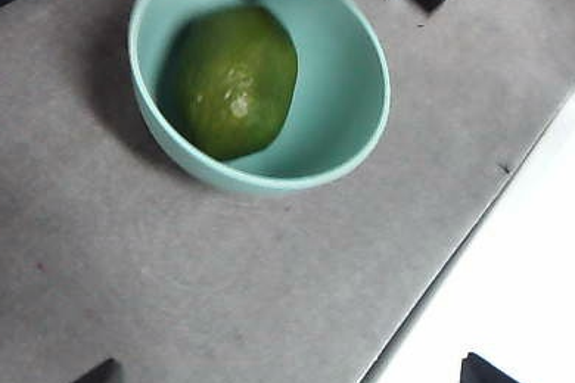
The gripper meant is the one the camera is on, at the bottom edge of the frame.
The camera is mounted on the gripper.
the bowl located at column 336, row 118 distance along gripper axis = 235 mm.
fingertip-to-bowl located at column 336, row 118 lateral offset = Right 21 mm.
